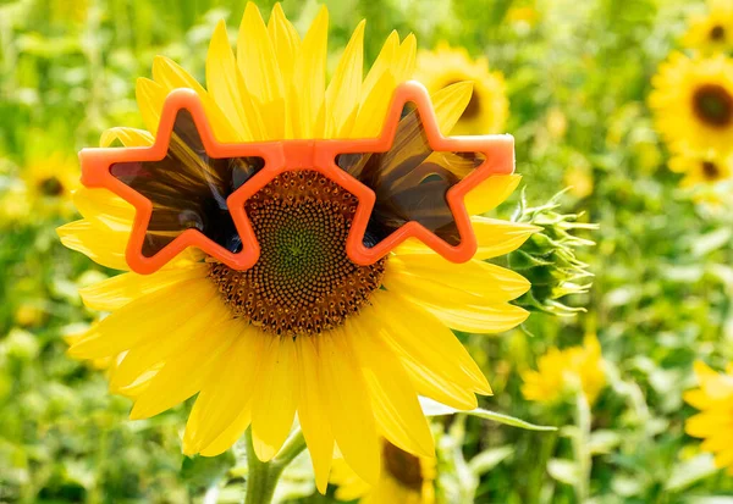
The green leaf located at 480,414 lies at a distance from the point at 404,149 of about 9.2 centimetres.
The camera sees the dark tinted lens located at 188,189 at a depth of 41.1 centimetres.
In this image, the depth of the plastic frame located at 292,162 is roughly 40.6 centimetres.
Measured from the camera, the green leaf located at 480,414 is 40.6 centimetres away.
